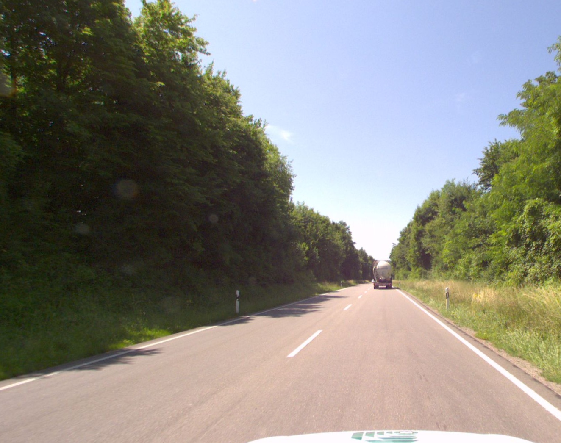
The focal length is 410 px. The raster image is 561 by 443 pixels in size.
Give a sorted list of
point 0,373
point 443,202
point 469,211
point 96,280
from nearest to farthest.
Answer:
point 0,373 → point 96,280 → point 469,211 → point 443,202

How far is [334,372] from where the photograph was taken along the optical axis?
6361 mm

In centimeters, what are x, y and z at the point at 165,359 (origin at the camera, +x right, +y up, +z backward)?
(-216, -270, -857)

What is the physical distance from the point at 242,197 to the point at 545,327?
2418cm

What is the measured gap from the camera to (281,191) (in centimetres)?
3506

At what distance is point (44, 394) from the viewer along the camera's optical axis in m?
6.34

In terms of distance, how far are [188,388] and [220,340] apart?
4888 mm

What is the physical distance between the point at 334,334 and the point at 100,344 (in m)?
5.76

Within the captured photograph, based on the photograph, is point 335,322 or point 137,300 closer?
point 335,322

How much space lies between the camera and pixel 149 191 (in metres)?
21.3

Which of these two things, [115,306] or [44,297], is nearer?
[44,297]

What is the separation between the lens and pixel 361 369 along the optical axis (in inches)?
251

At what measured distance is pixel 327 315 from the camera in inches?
659

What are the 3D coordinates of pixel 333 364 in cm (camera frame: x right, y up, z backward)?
(95, -249, -703)

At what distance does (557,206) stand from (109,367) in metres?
17.5

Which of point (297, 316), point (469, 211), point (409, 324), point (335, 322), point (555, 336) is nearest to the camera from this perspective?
point (555, 336)

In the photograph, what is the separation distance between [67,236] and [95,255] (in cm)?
128

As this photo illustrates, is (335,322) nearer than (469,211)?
Yes

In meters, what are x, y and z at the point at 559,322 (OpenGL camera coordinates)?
(5.92, -2.07, -7.48)

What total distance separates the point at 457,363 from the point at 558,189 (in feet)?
45.0

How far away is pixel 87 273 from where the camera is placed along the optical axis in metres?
17.7

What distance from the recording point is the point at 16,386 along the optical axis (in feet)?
23.0

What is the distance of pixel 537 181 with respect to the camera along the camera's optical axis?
17770 mm
